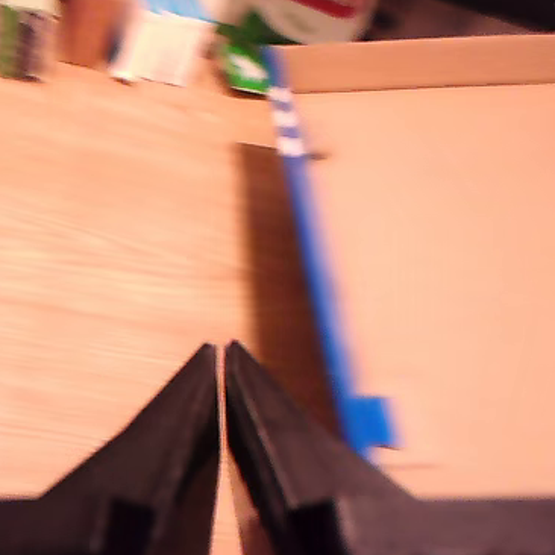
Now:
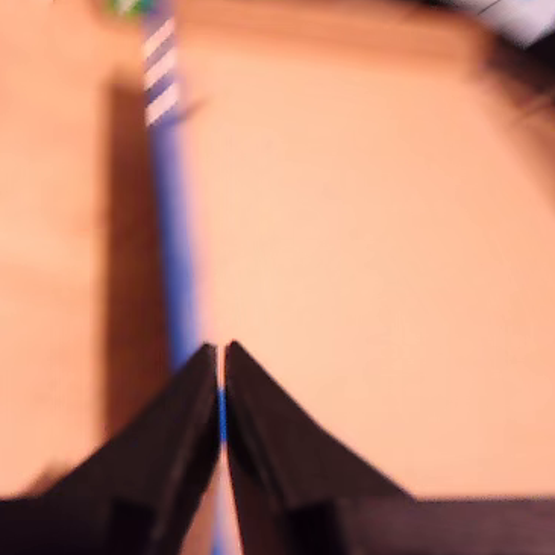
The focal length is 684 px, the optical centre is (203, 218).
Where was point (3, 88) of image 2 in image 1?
[151, 159]
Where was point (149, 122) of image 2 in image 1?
[284, 172]
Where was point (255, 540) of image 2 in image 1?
on the gripper
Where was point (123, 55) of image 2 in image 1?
[253, 119]
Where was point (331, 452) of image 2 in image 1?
on the gripper
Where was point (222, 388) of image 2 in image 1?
on the gripper
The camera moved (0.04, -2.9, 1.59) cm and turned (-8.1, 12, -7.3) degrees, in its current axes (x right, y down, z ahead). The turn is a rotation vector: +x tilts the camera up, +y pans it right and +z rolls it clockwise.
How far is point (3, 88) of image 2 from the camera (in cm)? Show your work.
Same point in image 1: (151, 159)
Lens distortion: small
Without the rotation = (151, 159) rotated by (8.1, -12, 7.3) degrees = (14, 39)
Parallax in y = 39 - 88 = -49 px
Pixels from centre = 39 - 218 = -179 px
Depth = (focal length · move down - pixels from centre · move ahead) / parallax = (684 · (-2.9) - (-179) · 1.59) / (-49) = (-1983.6 - (-284.61)) / (-49) = -1698.99 / (-49) = 34.7 cm
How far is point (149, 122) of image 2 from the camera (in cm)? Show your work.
Same point in image 1: (284, 172)
Lens distortion: small
Without the rotation = (284, 172) rotated by (8.1, -12, 7.3) degrees = (152, 75)
Parallax in y = 75 - 122 = -47 px
Pixels from centre = 75 - 218 = -143 px
Depth = (focal length · move down - pixels from centre · move ahead) / parallax = (684 · (-2.9) - (-143) · 1.59) / (-47) = (-1983.6 - (-227.37)) / (-47) = -1756.23 / (-47) = 37.4 cm
